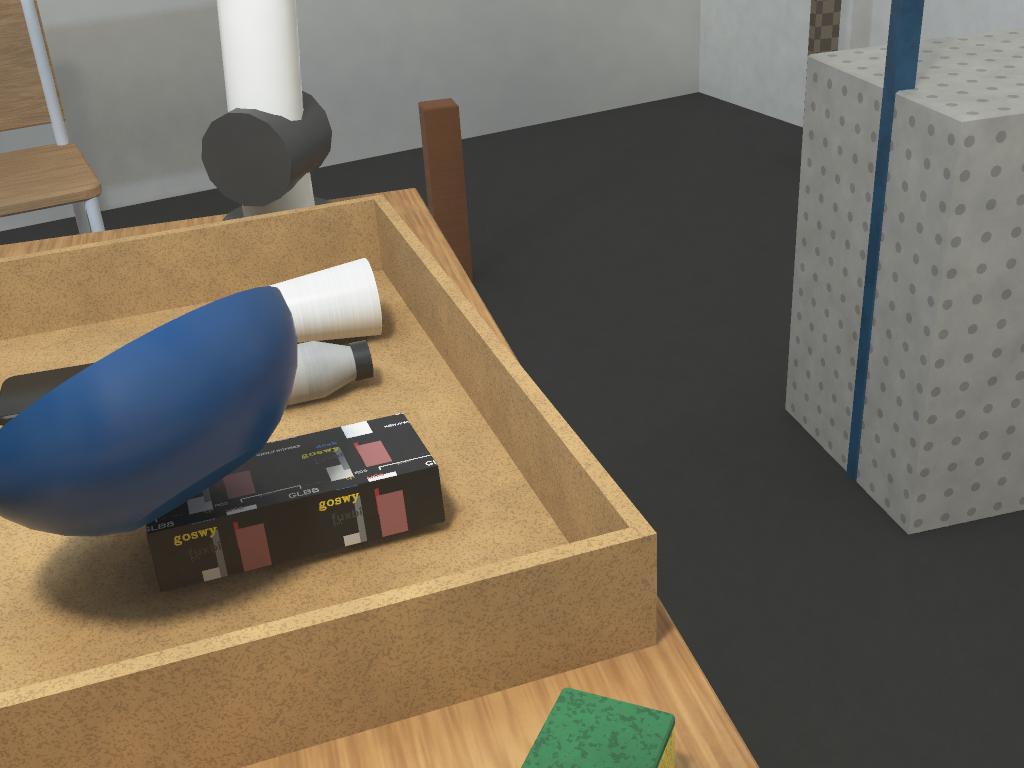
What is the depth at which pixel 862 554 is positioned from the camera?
193.0 cm

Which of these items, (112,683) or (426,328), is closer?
(112,683)

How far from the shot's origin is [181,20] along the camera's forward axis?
3619 millimetres

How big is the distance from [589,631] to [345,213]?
23.27 inches

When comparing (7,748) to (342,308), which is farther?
(342,308)

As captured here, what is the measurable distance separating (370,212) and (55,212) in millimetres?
2942

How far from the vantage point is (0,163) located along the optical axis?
8.726ft

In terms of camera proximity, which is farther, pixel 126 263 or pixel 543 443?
pixel 126 263

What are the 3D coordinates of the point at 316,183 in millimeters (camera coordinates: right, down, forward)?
(-661, -678, 3868)

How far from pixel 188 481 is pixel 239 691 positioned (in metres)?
0.116

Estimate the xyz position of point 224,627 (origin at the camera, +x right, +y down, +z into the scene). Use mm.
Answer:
(-165, 140, 658)

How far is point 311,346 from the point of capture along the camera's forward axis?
2.868 feet

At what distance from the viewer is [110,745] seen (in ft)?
1.756

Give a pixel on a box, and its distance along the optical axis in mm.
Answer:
[301, 502], 685 mm

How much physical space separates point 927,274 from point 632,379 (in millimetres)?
853

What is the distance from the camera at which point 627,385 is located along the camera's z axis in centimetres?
249.7

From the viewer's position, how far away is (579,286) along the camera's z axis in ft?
9.783

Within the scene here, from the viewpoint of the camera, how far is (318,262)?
109.3 cm
